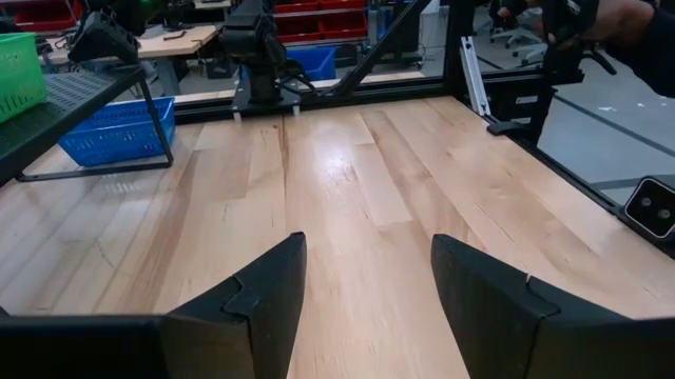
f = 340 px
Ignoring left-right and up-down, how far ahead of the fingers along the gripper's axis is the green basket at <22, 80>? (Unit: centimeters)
21.2 cm.
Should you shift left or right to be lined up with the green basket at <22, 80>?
Left.
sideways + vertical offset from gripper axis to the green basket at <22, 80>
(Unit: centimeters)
Left: 28.7 cm; up: 4.7 cm.
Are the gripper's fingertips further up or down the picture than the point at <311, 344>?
Up.
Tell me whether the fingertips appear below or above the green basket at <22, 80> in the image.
Below.
